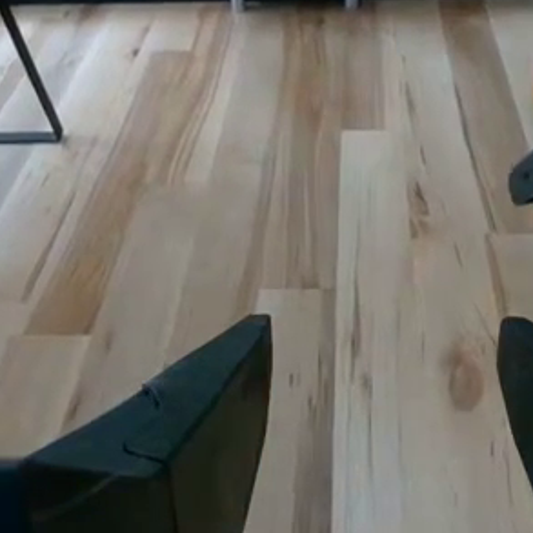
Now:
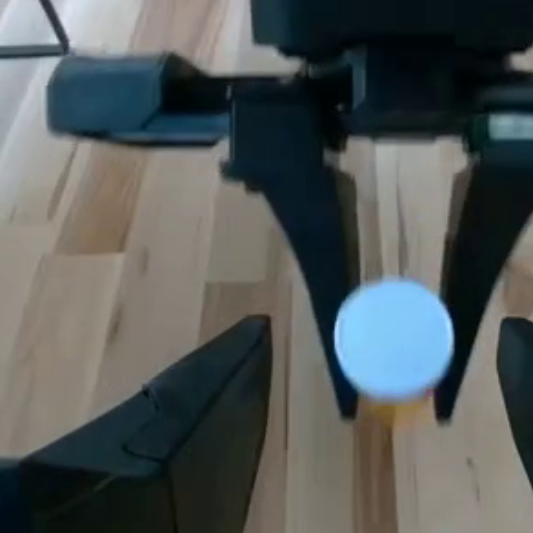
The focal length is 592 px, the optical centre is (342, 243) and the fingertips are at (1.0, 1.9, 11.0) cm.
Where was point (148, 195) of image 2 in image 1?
[117, 283]
